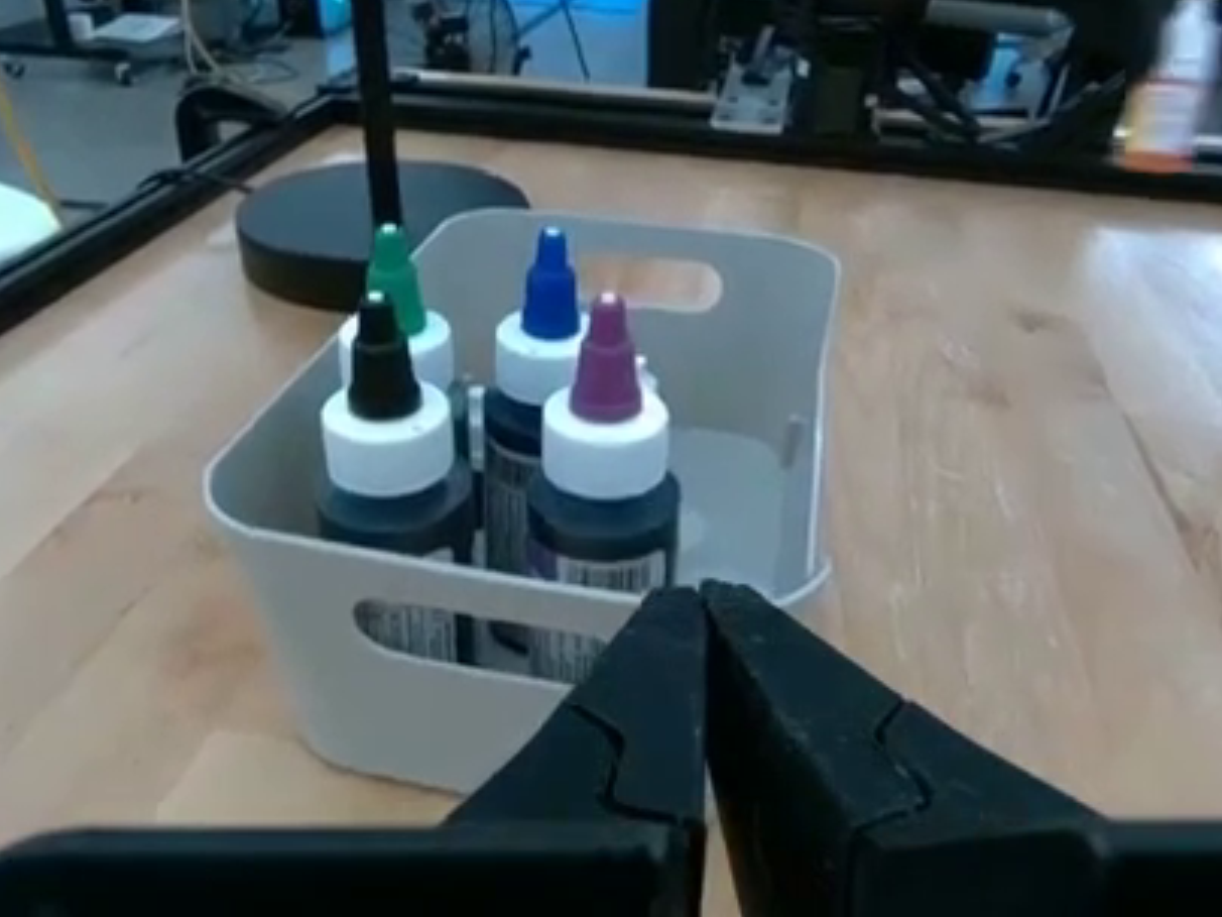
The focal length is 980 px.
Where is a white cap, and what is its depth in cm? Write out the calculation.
Pixel: (388, 455)
Opposite edges: (326, 448), (452, 435)
Span in pixels = √((452 − 326)² + (448 − 435)²) = 127 px
Real span ≈ 2.6 cm
Depth = focal length × real span / span in pixels = 980 × 2.6 / 127 = 20.1 cm
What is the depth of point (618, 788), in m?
0.062
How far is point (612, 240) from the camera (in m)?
0.347
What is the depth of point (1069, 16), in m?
0.328
